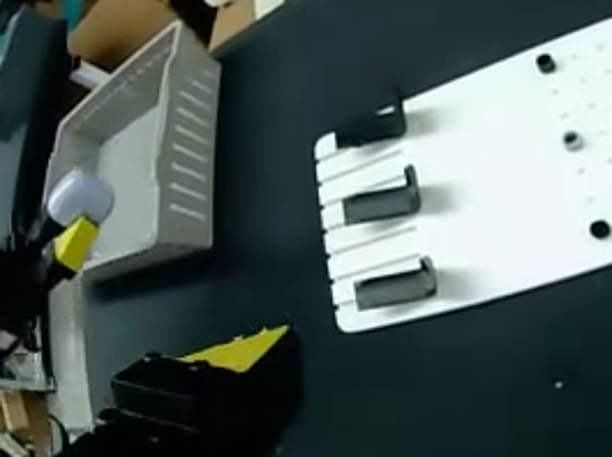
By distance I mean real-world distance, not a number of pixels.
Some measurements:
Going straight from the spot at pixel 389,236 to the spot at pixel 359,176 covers 6 cm.
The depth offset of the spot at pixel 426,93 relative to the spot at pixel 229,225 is -13 cm.
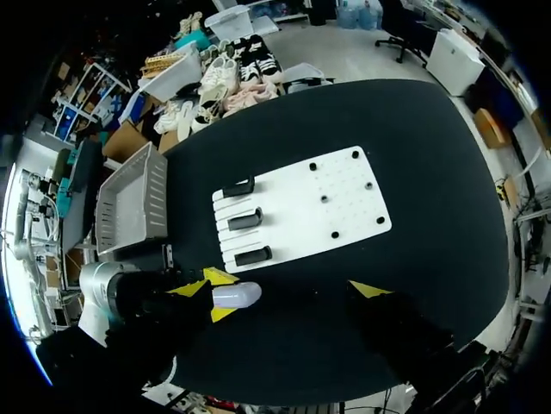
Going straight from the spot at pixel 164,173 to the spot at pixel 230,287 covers 38 cm.
